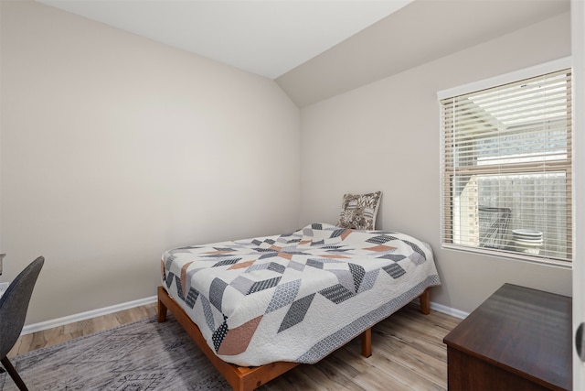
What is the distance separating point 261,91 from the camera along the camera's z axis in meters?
3.72

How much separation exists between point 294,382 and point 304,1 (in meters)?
2.83

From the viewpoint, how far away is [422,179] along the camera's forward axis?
8.89 feet

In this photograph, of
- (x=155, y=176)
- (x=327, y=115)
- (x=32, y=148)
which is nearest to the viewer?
(x=32, y=148)

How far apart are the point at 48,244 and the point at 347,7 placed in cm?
328

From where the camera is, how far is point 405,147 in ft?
9.34

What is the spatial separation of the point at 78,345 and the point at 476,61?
3.96m

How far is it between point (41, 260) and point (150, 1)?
2.15 m

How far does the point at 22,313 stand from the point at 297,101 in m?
3.64

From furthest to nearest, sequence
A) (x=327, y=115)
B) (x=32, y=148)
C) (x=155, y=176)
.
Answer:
(x=327, y=115)
(x=155, y=176)
(x=32, y=148)

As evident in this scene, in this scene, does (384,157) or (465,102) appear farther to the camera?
(384,157)

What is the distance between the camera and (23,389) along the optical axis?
52.8 inches

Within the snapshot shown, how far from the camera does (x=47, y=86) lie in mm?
2311

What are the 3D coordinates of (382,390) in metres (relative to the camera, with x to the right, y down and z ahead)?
(0.52, 1.13, 1.57)

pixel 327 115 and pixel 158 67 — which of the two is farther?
pixel 327 115

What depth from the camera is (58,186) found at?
7.71 ft

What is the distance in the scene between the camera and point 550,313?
157cm

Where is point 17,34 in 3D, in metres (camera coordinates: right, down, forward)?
(-2.23, -1.30, 2.19)

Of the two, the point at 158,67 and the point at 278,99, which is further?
the point at 278,99

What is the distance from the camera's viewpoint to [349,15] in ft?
7.98

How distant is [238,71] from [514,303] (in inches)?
140

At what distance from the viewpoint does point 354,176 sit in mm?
3357

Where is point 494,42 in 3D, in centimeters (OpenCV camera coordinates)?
(168, -128, 226)
